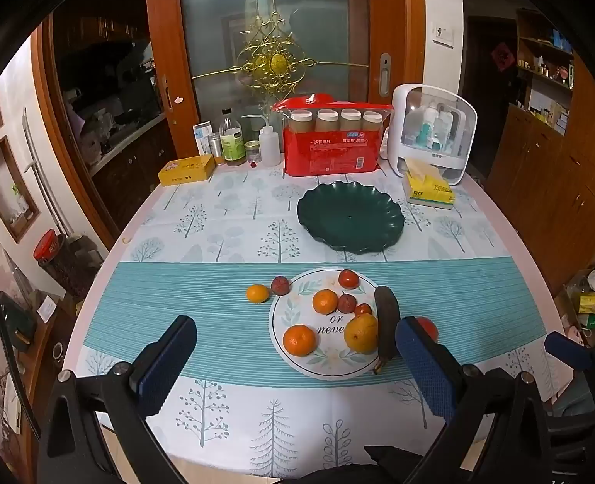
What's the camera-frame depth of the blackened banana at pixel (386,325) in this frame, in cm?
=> roughly 29.6 cm
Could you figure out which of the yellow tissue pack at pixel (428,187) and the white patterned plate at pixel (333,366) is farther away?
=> the yellow tissue pack
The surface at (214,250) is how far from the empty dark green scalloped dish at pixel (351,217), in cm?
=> roughly 31.3 cm
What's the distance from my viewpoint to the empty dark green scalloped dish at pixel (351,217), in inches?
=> roughly 21.1 in
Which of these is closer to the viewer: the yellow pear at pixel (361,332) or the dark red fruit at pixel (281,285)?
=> the yellow pear
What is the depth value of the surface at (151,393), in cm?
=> roughly 6.1 cm
